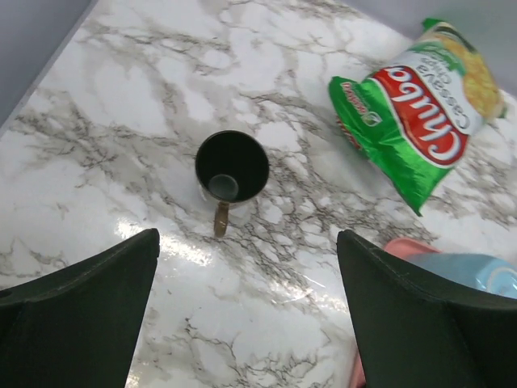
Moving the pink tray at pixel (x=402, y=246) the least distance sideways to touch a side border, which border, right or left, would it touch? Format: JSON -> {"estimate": "right"}
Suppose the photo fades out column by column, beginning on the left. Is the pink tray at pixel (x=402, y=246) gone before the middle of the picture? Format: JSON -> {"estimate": "no"}
